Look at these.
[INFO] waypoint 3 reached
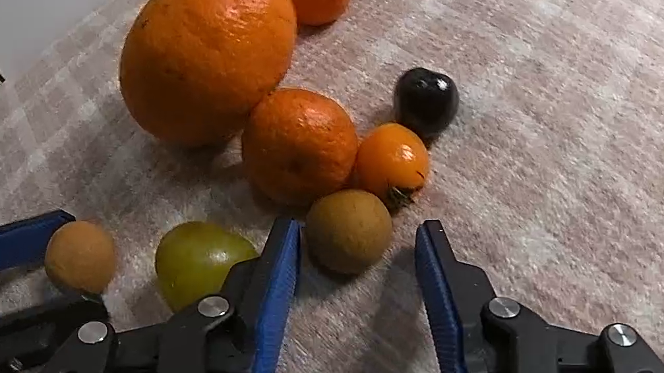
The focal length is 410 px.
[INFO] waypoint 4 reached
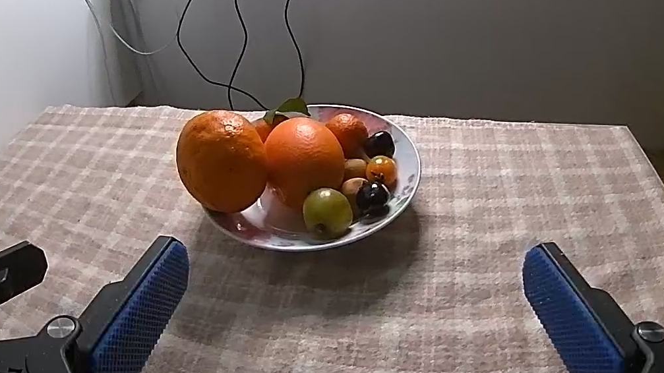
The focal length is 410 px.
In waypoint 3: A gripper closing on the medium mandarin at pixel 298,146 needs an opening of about thirty-six millimetres.
